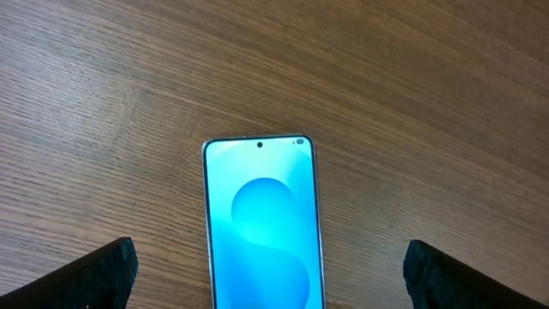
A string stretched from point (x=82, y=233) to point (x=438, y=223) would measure 24.3 centimeters.
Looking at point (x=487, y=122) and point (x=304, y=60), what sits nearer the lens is point (x=304, y=60).
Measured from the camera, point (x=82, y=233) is 16.1 centimeters away.
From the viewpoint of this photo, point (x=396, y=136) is 20.7 centimeters away.
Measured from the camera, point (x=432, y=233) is 21.0 centimeters away.
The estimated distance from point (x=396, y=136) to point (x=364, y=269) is 10.0 centimeters.
